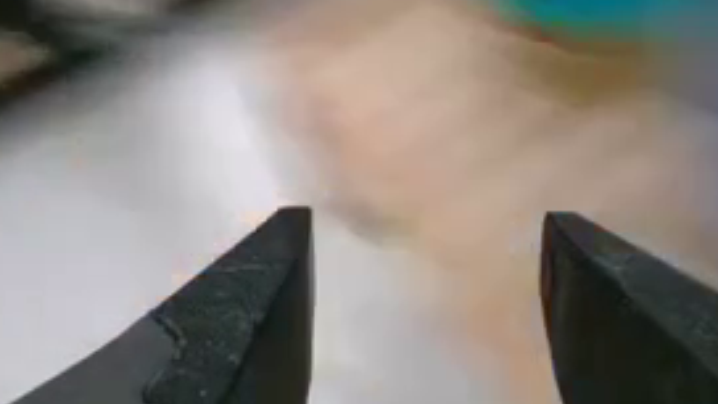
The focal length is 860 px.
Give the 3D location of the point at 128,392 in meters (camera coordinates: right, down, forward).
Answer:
(-0.017, 0.014, 0.064)

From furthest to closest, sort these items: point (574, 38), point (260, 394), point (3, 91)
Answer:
point (3, 91), point (574, 38), point (260, 394)

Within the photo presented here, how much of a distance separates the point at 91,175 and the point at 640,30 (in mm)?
459

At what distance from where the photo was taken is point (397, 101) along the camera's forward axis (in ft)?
1.318

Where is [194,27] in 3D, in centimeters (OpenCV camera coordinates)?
(-14.9, -15.8, 76.2)

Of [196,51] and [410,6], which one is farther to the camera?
[196,51]

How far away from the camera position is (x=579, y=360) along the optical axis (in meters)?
0.092

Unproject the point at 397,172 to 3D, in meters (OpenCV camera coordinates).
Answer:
(0.016, -0.013, 0.372)

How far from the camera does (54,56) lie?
2.450ft

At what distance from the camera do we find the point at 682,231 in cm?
33.0

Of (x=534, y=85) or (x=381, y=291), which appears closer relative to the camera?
(x=534, y=85)

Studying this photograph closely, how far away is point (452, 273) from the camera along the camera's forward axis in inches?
13.23

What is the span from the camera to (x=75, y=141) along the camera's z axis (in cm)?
70.1

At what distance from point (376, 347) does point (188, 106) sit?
28.1 centimetres

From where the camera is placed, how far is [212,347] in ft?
0.234

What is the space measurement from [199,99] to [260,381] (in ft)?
2.118

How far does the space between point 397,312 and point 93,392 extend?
0.478 meters

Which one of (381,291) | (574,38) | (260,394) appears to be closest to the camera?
(260,394)

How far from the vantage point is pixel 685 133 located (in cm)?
35.7

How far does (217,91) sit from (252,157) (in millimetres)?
87

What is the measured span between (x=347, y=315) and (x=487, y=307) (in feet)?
0.745

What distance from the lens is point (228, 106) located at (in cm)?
68.8

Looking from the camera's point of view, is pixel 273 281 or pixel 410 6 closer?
pixel 273 281
